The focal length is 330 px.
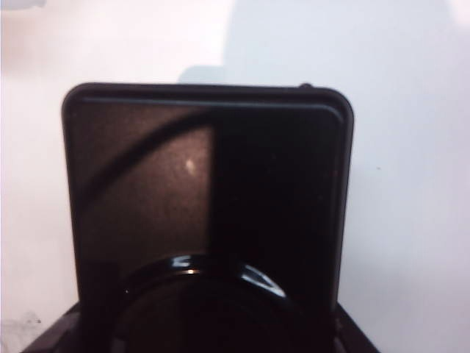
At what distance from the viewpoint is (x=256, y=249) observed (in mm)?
83

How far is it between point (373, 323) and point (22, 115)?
0.627 feet

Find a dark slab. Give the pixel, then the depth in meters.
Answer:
(206, 184), 0.081 meters

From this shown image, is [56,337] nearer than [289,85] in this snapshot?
Yes

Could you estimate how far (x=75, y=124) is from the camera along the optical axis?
0.081 m

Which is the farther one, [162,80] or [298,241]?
[162,80]

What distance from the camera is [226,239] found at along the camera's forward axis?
0.083 metres

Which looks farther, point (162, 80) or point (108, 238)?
point (162, 80)

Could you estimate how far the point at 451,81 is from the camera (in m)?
0.121

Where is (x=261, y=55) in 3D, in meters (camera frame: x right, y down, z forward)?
(0.009, -0.048, 0.135)

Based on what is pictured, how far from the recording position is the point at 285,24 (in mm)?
130

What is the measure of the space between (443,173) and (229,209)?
0.304 feet

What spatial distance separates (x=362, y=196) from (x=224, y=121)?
0.267 feet

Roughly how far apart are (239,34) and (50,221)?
13.3 centimetres

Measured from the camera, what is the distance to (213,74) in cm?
14.1

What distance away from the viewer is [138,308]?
0.084 metres

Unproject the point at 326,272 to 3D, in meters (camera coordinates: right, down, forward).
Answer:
(0.022, 0.024, 0.083)

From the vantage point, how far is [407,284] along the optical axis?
138mm
